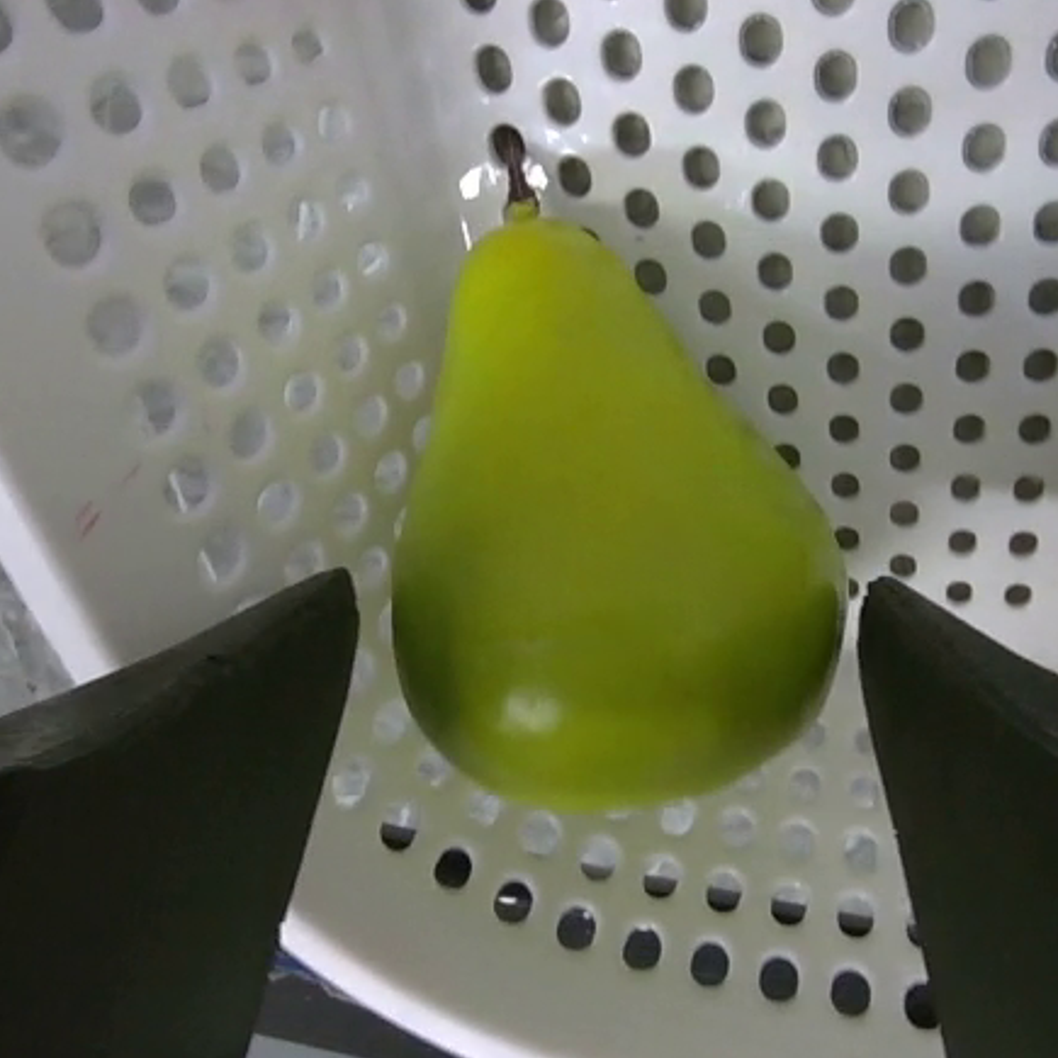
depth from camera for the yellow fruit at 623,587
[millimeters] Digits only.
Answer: 117
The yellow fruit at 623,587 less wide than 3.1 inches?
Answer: Yep
